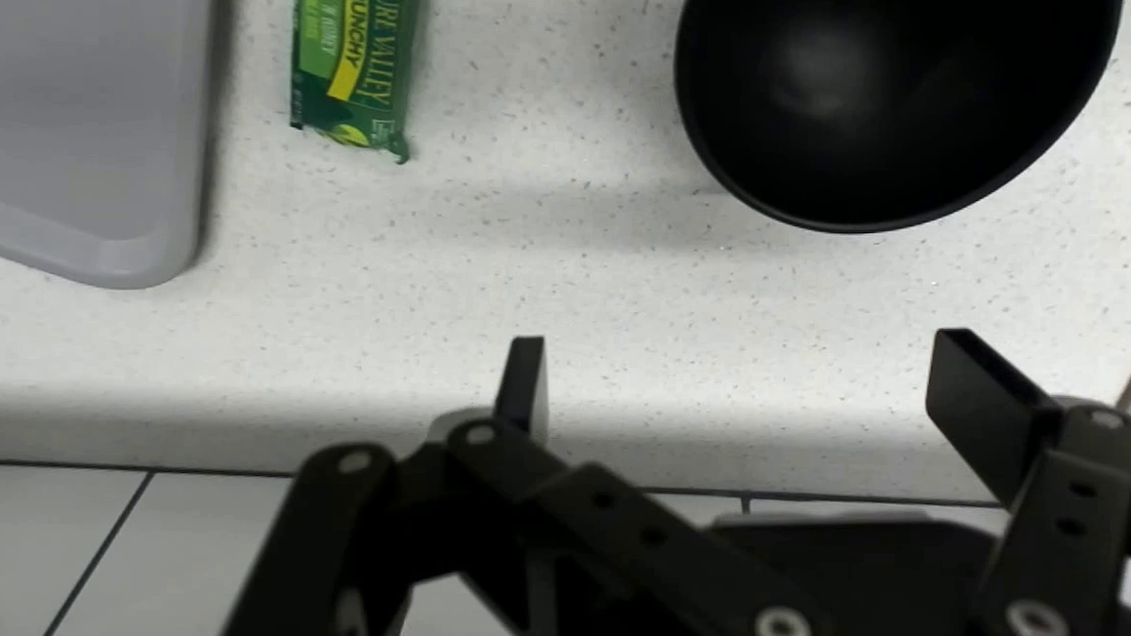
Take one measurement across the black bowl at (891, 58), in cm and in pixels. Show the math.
Real span ≈ 12.0 cm
Opposite edges: (676, 84), (1095, 84)
Span in pixels = 1095 − 676 = 419 px
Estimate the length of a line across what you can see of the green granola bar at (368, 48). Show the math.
Real span ≈ 4.2 cm
Opposite edges: (293, 47), (411, 50)
Span in pixels = √((411 − 293)² + (50 − 47)²) = 118 px
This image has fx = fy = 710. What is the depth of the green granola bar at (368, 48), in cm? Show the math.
Depth = focal length × real span / span in pixels = 710 × 4.2 / 118 = 25.3 cm
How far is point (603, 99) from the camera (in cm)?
28.8
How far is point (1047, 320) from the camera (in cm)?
34.8
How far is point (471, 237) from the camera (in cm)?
34.0
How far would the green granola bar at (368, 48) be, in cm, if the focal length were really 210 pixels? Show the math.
Depth = focal length × real span / span in pixels = 210 × 4.2 / 118 = 7.5 cm
